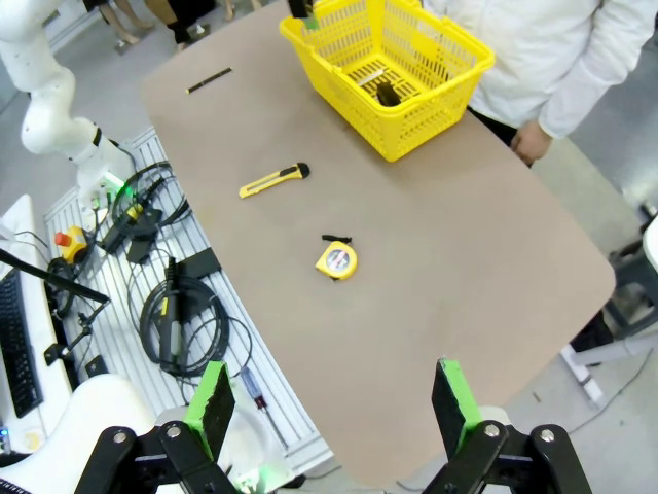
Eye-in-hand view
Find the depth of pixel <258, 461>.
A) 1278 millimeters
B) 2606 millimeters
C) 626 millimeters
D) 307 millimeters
C)
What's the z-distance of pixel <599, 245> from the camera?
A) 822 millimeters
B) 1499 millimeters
B)
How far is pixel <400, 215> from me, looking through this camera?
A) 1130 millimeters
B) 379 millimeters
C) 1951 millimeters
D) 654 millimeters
D)
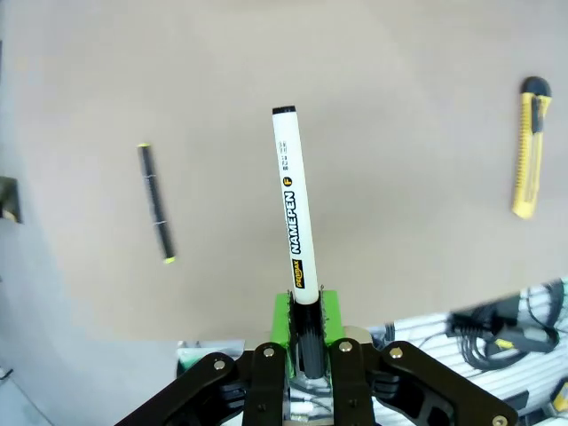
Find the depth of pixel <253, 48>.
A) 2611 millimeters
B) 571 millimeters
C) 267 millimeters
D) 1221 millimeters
C)
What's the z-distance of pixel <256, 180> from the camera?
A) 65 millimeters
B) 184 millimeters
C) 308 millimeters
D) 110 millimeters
C)
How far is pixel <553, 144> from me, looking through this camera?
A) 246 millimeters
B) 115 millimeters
A)
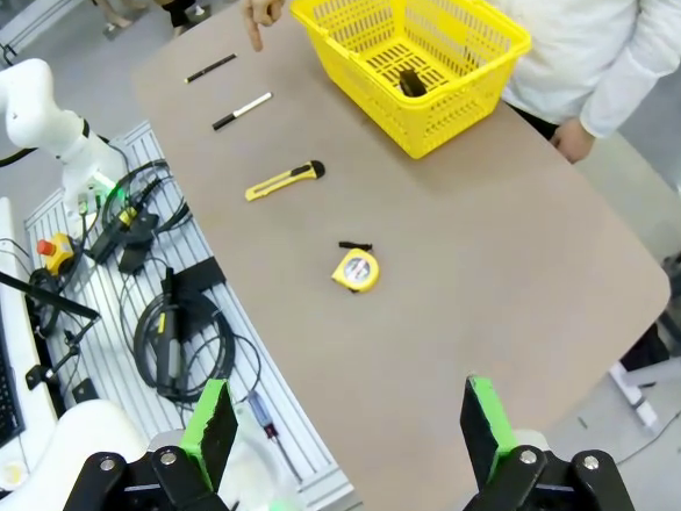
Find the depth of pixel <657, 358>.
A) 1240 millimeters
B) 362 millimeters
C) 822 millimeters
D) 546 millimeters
A)
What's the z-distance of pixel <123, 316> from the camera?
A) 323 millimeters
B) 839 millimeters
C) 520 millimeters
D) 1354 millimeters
B)
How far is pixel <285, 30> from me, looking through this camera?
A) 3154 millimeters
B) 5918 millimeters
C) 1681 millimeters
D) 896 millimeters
D)
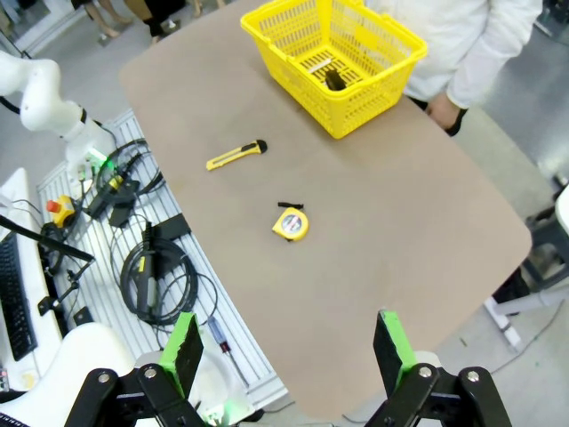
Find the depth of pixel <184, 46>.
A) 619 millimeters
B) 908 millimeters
B)
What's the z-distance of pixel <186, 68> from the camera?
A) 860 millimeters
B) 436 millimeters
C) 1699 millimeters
A)
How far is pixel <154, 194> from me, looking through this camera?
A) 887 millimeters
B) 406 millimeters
A)
